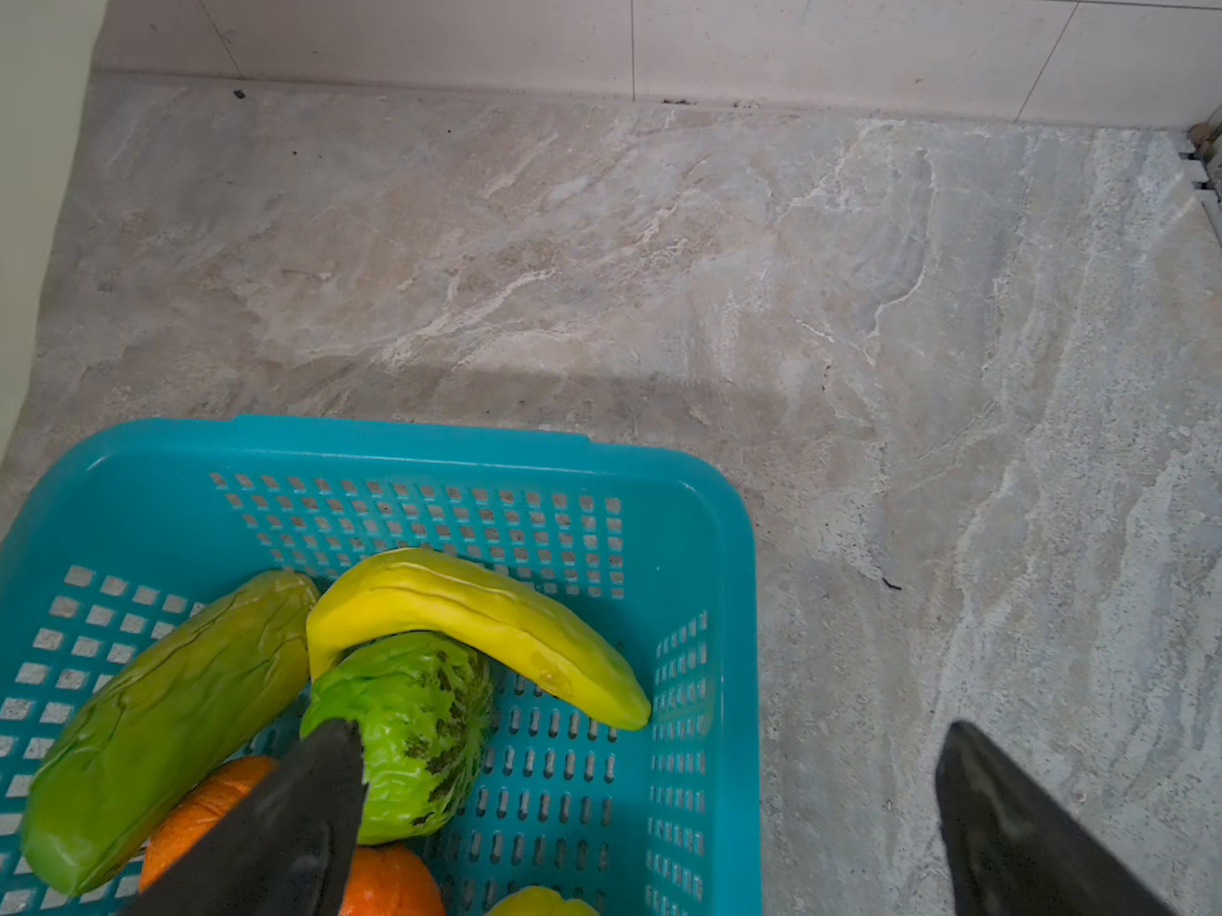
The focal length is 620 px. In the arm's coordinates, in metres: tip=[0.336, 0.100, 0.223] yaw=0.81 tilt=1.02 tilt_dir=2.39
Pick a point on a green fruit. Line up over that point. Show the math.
Green fruit: at (419, 718)
Going straight down, the gripper lands at: (661, 777)
Offset right in the image: about -0.087 m
Offset up in the image: about 0.017 m
Image right, in the arm's axes = (cos(yaw), sin(yaw)) = (cos(0.81), sin(0.81)) = (0.689, 0.724)
Image up, in the arm's axes = (-sin(yaw), cos(yaw)) = (-0.724, 0.689)
Move = offset right * image right + offset up * image up = -0.087 * (0.689, 0.724) + 0.017 * (-0.724, 0.689) = (-0.072, -0.051) m
Target = tip + move = (0.336, 0.100) + (-0.072, -0.051) = (0.264, 0.049) m
Distance to move = sqrt((-0.072)^2 + (-0.051)^2) = 0.088 m
Lined up already (within 0.02 m)? 0.088 >= 0.02, so no
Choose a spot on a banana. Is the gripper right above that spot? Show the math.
Banana: at (466, 611)
Going straight down, the gripper lands at: (661, 777)
Offset right in the image: about -0.077 m
Offset up in the image: about 0.054 m
Image right, in the arm's axes = (cos(yaw), sin(yaw)) = (cos(0.81), sin(0.81)) = (0.689, 0.724)
Image up, in the arm's axes = (-sin(yaw), cos(yaw)) = (-0.724, 0.689)
Move = offset right * image right + offset up * image up = -0.077 * (0.689, 0.724) + 0.054 * (-0.724, 0.689) = (-0.092, -0.019) m
Target = tip + move = (0.336, 0.100) + (-0.092, -0.019) = (0.244, 0.081) m
Distance to move = sqrt((-0.092)^2 + (-0.019)^2) = 0.094 m
Lined up (within 0.02 m)? 0.094 >= 0.02, so no
